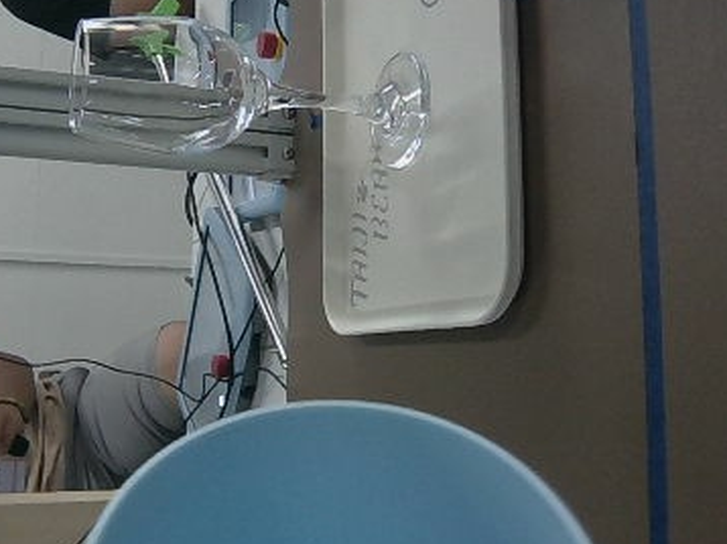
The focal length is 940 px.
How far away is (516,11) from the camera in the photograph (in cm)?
47.5

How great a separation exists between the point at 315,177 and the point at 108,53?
236 millimetres

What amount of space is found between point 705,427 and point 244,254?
765mm

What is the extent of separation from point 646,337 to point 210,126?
10.13 inches

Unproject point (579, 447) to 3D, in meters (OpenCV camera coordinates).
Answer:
(0.093, 0.076, 0.422)

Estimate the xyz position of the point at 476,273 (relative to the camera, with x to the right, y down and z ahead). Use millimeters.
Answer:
(58, 0, 496)

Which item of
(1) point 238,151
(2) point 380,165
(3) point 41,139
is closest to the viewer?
(2) point 380,165

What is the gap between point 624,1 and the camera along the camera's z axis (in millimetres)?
406

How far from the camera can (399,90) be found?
22.60 inches

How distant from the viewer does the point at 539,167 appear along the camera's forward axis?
45.6 cm

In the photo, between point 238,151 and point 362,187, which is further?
point 238,151

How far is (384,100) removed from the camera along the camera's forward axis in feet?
1.896

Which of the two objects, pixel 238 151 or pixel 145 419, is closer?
pixel 238 151

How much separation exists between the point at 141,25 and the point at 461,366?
248mm

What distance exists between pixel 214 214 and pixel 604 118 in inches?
33.73

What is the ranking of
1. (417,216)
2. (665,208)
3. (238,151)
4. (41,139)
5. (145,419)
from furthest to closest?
(145,419), (238,151), (41,139), (417,216), (665,208)

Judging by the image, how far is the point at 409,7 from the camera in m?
0.572

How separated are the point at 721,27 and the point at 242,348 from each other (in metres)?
0.804

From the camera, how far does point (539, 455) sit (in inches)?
17.62

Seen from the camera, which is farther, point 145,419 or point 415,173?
point 145,419

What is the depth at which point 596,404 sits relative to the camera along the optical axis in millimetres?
413

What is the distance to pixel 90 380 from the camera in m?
1.622

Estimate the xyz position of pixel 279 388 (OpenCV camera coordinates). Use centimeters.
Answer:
(-9.3, 12.9, 104.3)
